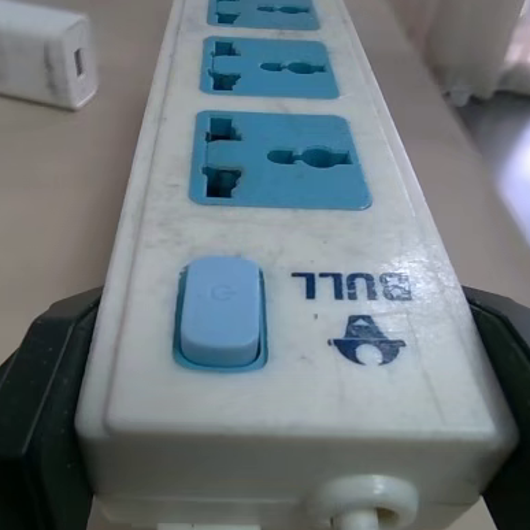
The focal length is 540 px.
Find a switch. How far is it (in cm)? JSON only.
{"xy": [221, 318], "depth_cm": 7.4}
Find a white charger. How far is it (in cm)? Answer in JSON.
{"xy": [34, 48], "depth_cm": 18.1}
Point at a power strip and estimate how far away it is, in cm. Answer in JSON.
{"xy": [291, 375], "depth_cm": 7.0}
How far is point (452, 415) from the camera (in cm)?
6.6
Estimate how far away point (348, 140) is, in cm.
11.2
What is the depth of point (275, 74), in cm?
13.5
